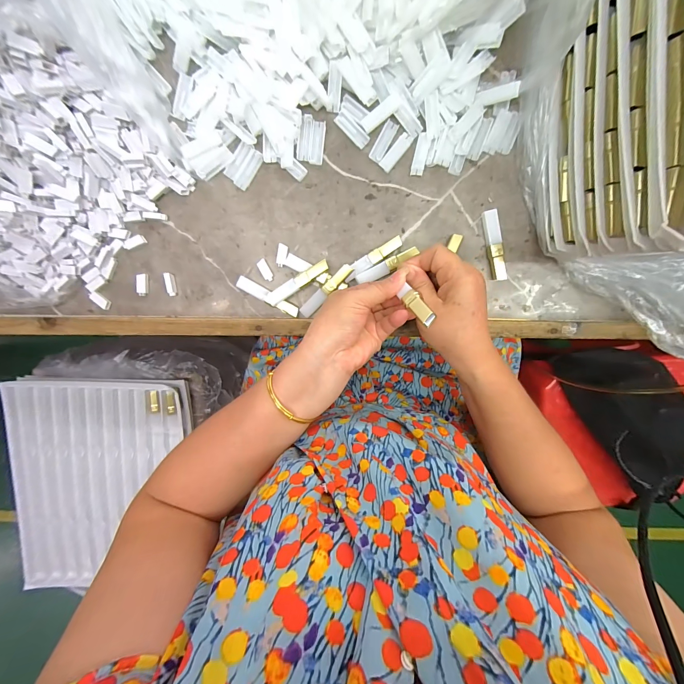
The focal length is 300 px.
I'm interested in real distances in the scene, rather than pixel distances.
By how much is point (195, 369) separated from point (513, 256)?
0.543 m

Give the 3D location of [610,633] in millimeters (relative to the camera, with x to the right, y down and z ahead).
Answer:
(148, 161, 164)

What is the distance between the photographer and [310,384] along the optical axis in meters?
0.256

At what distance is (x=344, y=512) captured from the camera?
0.194 meters

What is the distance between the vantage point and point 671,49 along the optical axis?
0.609 ft

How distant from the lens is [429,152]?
1.027 feet

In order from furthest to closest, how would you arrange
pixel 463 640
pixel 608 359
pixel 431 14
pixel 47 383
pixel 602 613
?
pixel 47 383 > pixel 608 359 > pixel 431 14 > pixel 602 613 > pixel 463 640

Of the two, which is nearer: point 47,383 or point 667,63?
point 667,63

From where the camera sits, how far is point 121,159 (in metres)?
0.301

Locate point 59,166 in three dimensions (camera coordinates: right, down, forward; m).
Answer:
(-0.279, -0.174, 0.294)

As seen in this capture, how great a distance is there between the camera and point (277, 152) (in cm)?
31.1

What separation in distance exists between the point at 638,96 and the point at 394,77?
204mm

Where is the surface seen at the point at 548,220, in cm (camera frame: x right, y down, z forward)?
(20.7, -12.2, 29.8)

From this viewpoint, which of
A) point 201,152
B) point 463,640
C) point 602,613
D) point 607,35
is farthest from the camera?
point 201,152

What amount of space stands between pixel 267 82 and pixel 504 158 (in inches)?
10.02

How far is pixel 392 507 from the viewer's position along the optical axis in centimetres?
19.4

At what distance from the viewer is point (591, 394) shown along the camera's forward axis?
49.0cm

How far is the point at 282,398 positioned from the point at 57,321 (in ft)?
0.932

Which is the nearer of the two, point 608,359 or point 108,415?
point 608,359

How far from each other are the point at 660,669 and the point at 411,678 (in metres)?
0.138

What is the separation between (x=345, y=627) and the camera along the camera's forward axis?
15.3 cm

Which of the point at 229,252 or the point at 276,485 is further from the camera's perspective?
the point at 229,252

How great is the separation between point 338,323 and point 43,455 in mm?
679
